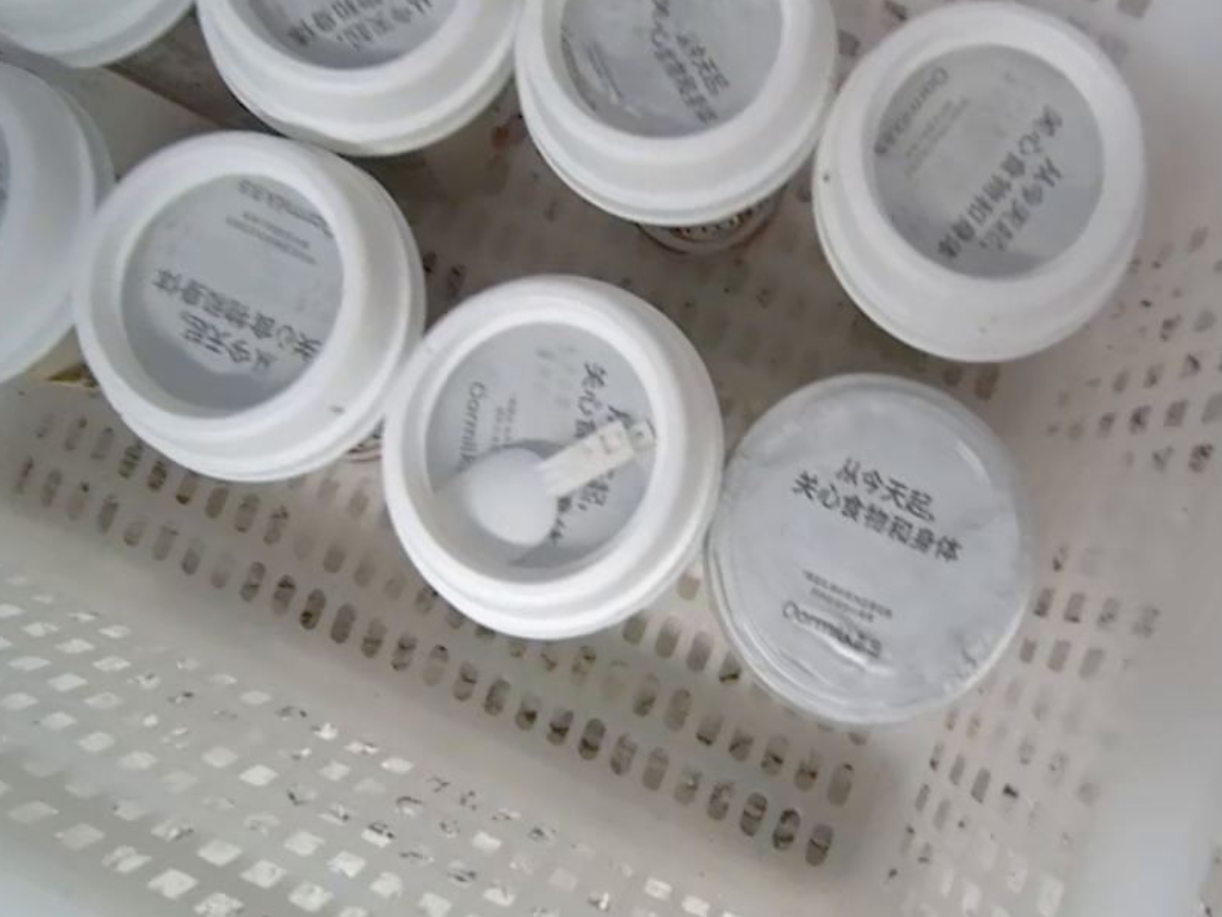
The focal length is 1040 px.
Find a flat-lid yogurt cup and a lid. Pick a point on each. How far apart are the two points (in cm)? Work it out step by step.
Flat-lid yogurt cup: at (255, 277), depth ≈ 22.3 cm
Lid: at (872, 547), depth ≈ 23.0 cm
Gap in the image plane ≈ 14.4 cm
Depth gap = 23.0 - 22.3 = 0.7 cm
Straight-line distance = √(gap in the image plane² + depth gap²) = √(14.4² + 0.7²) = 14.4 cm
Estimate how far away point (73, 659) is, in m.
0.251
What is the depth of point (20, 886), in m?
0.183
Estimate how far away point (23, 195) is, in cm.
21.3
